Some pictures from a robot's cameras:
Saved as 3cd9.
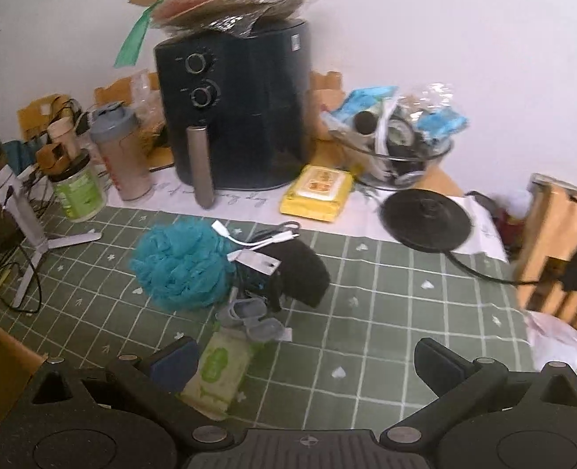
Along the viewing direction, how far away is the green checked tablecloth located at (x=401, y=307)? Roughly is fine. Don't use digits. Three hundred eighty-seven millimetres
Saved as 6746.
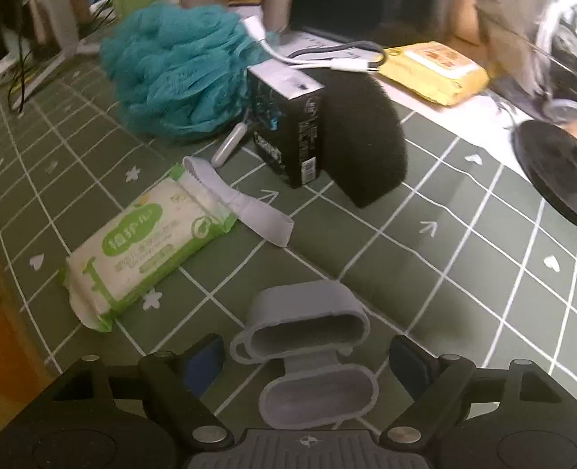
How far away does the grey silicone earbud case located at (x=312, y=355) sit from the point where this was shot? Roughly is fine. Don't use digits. One hundred thirty-six millimetres
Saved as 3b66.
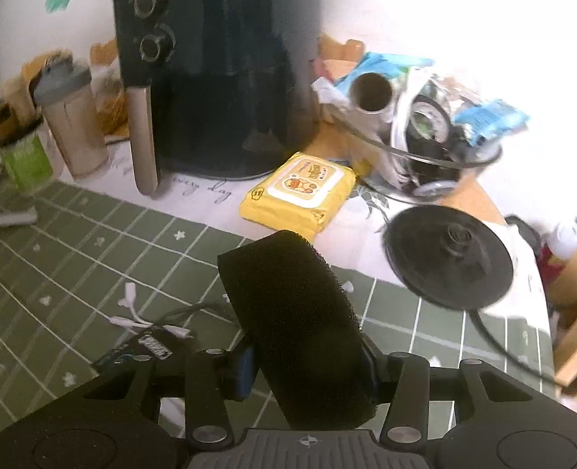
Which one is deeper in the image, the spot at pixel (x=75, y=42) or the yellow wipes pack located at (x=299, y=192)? The spot at pixel (x=75, y=42)
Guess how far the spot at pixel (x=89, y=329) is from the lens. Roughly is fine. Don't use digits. Two hundred sixty-eight millimetres
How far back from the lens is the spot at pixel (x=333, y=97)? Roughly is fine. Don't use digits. Two hundred ninety-seven millimetres
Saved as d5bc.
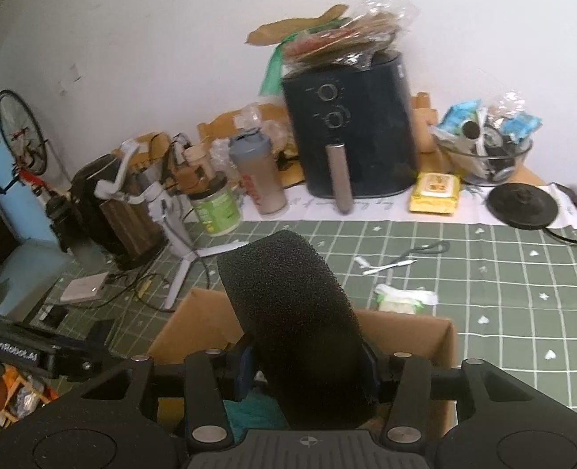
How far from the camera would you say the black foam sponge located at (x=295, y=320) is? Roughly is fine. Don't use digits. One hundred twenty-one millimetres
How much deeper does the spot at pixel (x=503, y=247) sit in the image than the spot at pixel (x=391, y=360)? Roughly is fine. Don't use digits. Three hundred seventy-one millimetres
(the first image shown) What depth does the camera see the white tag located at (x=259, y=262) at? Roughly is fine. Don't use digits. Three hundred fifty-eight millimetres
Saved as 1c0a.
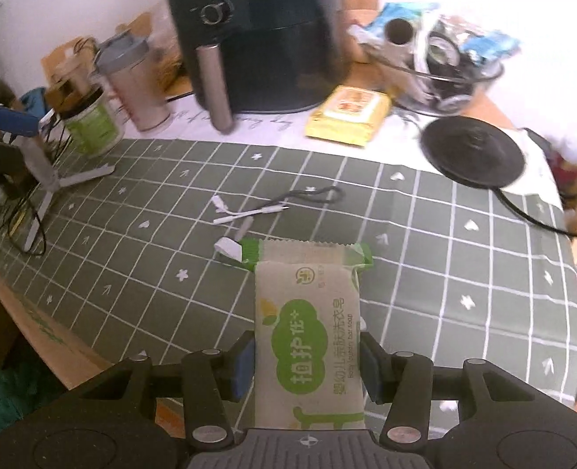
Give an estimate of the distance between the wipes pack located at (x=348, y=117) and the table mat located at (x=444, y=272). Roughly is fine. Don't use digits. Two hundred thirty-eight millimetres
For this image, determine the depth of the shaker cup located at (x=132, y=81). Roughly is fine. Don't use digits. Four hundred fifty-eight millimetres
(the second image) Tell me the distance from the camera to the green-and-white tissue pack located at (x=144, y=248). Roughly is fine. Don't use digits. One hundred seventy millimetres
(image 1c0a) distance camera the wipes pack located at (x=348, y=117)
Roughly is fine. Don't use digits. Four hundred seventeen millimetres
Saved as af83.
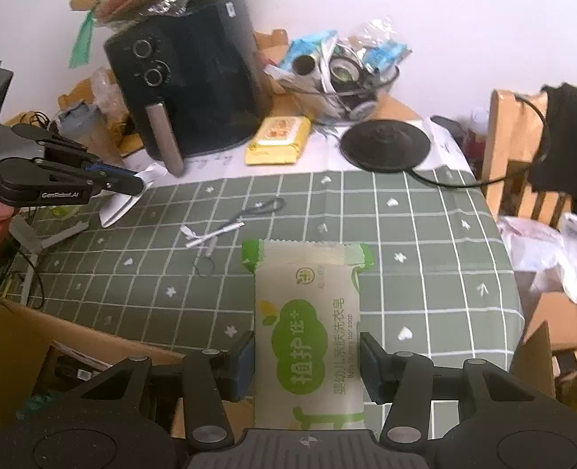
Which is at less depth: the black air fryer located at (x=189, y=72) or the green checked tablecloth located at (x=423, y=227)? The green checked tablecloth
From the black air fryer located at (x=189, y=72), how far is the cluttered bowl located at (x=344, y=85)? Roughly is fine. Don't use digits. Two hundred fifty-one millimetres
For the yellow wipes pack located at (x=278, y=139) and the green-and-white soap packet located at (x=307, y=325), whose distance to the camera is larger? The yellow wipes pack
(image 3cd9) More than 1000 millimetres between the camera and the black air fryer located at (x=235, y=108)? No
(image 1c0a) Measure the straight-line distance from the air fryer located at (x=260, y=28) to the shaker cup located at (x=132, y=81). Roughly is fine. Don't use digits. Two hundred twenty-seven millimetres
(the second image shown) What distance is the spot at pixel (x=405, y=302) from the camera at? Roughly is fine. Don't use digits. One hundred seventy-two millimetres
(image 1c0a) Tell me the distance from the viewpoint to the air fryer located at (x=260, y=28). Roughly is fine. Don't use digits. Three hundred eighty-seven millimetres
